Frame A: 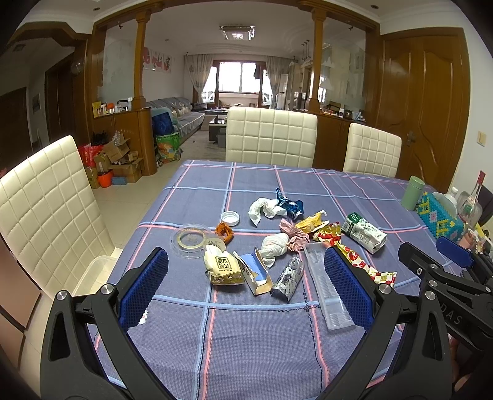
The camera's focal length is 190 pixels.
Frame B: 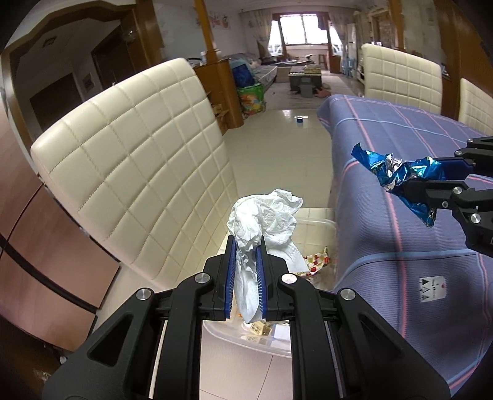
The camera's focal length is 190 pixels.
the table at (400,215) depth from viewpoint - 169 millimeters
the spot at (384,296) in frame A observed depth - 58 millimeters
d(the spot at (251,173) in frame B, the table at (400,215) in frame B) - 1379 millimeters
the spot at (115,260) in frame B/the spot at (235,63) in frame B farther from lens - the spot at (235,63) in frame B
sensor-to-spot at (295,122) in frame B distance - 2072 millimeters
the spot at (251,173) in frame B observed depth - 1523 millimeters
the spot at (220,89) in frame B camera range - 1888 millimeters
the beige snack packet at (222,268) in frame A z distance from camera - 264 millimeters
